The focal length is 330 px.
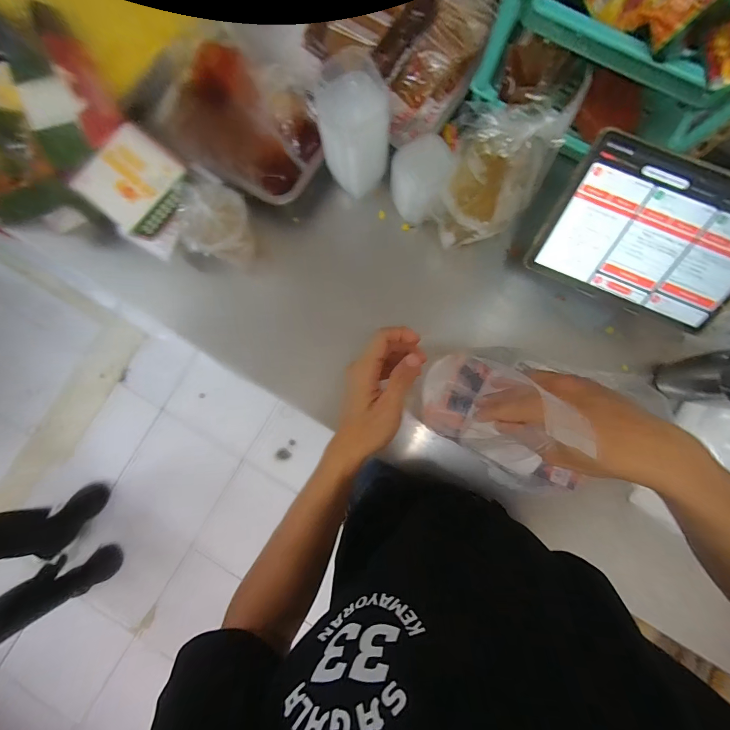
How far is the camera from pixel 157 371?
1.554 meters

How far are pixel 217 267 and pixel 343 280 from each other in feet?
0.704

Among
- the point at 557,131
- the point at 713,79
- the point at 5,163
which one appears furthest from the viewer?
the point at 5,163

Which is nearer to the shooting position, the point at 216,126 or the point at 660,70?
the point at 660,70

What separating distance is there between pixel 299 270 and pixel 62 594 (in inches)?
66.41

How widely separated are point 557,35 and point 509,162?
20.4 centimetres

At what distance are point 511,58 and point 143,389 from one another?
1722 millimetres

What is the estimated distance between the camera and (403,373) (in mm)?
281

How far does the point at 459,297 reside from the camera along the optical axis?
598mm

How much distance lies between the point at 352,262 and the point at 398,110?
260 mm

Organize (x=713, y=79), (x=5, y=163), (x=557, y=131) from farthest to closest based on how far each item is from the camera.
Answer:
(x=5, y=163)
(x=713, y=79)
(x=557, y=131)

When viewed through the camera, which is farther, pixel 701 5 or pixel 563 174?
pixel 563 174

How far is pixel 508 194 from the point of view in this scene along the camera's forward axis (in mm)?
382

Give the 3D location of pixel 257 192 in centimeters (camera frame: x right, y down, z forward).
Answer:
(-16.4, -26.1, 49.7)

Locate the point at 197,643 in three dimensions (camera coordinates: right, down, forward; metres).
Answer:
(-0.126, 0.211, 0.248)

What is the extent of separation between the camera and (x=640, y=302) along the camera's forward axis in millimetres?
448

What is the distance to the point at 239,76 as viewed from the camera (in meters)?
0.494

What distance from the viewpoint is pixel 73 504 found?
135.9 cm

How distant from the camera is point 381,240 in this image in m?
0.590

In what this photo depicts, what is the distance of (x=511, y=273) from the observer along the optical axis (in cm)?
53.9

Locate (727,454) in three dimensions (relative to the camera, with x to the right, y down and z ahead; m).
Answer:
(0.528, 0.130, 0.478)

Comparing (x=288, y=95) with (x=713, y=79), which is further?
(x=288, y=95)

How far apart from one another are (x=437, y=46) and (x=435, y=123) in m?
0.112
